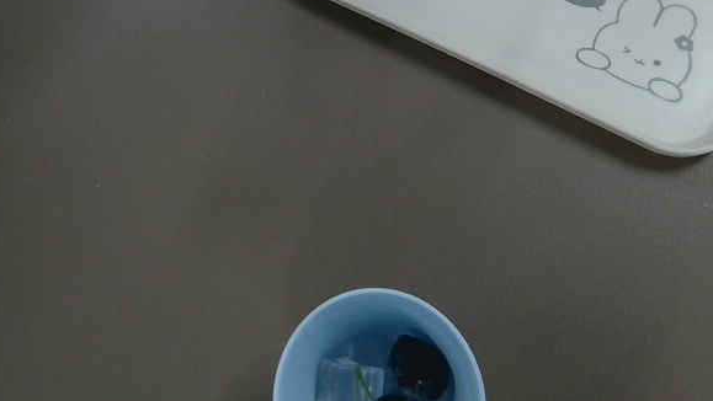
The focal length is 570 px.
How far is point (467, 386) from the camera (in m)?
0.22
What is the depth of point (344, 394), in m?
0.27
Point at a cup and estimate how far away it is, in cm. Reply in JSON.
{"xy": [378, 365], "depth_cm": 27.1}
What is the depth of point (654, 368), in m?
0.27
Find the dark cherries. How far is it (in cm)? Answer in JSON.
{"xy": [420, 365], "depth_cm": 25.6}
